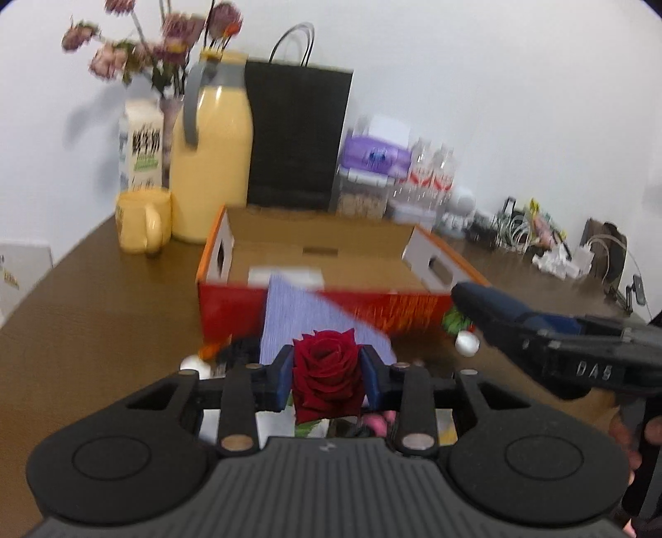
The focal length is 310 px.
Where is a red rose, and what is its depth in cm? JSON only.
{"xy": [327, 382], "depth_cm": 13.6}
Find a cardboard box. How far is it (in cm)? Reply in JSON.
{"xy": [392, 275], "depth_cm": 49.0}
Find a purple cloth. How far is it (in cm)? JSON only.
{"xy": [295, 311], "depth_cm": 24.5}
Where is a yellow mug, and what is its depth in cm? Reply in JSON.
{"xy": [143, 213], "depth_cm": 38.5}
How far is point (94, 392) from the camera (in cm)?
19.6
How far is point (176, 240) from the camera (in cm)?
46.9
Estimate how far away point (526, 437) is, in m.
0.053
